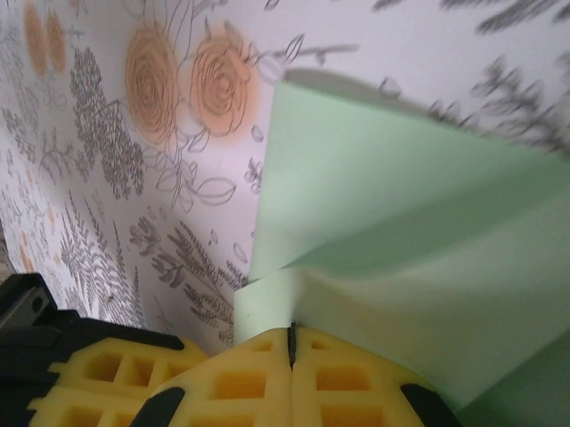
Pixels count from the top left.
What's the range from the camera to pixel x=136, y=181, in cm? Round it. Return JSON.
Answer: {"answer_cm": 15}
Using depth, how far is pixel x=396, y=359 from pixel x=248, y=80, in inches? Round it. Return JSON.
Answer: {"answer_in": 3}
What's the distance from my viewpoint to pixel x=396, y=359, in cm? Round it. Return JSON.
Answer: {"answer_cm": 7}
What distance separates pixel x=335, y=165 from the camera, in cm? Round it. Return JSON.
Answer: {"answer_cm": 7}
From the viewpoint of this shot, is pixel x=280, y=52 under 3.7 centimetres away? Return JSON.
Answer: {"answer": false}
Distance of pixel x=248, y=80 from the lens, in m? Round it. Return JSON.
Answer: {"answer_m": 0.09}
